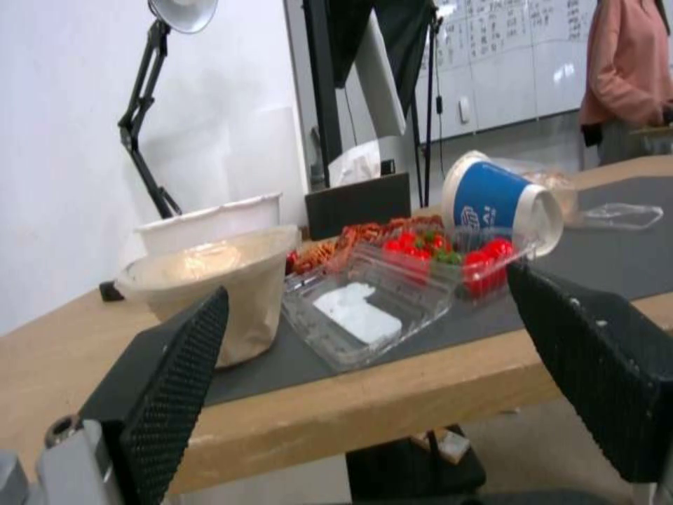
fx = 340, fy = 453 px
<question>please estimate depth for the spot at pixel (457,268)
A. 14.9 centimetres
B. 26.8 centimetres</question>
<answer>B.</answer>
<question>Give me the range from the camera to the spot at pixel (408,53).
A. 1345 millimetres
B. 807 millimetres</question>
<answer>A.</answer>
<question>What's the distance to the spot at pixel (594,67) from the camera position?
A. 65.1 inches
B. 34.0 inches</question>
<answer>A.</answer>
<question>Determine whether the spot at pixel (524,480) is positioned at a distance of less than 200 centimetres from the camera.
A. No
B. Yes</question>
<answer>B.</answer>
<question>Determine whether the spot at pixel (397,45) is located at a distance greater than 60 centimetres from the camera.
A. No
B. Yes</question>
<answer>B.</answer>
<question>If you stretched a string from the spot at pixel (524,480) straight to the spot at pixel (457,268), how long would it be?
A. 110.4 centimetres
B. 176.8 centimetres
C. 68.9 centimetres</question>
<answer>A.</answer>
